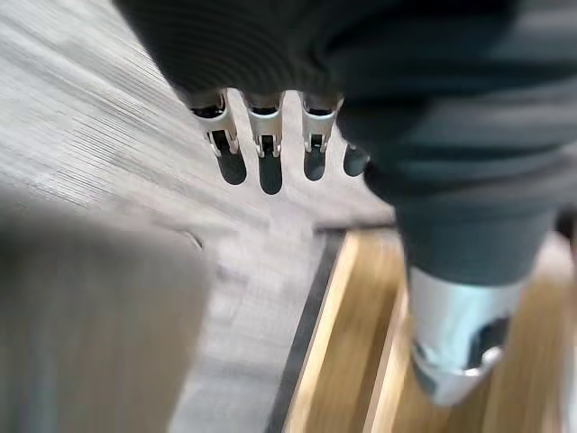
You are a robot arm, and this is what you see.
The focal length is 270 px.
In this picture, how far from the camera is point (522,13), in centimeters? Approx. 3.4 centimeters.
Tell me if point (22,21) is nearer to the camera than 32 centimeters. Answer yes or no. No.
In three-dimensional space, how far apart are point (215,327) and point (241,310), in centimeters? Approx. 5.3 centimeters.
